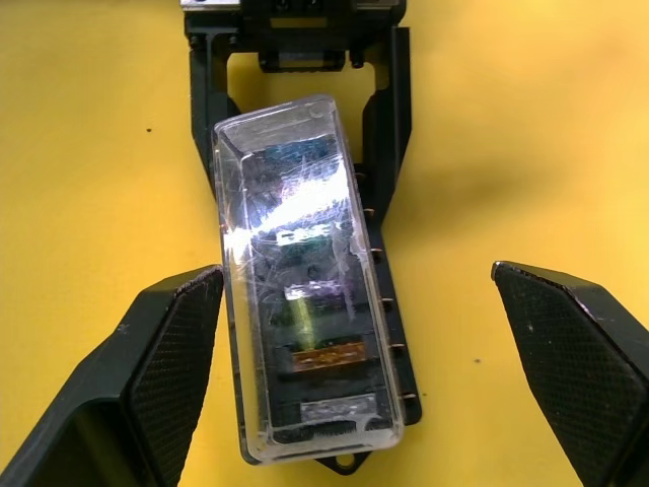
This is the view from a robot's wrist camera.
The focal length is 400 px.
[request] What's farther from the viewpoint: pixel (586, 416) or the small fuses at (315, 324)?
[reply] I think the small fuses at (315, 324).
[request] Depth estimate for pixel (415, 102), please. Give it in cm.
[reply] The camera is 17.1 cm from pixel (415, 102).
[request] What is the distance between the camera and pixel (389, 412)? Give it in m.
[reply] The camera is 0.099 m from pixel (389, 412).
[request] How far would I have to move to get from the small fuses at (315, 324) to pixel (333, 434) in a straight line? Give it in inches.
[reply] Somewhere around 1.1 in.
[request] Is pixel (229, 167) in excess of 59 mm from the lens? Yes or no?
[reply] yes
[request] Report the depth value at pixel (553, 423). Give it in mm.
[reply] The camera is 79 mm from pixel (553, 423).
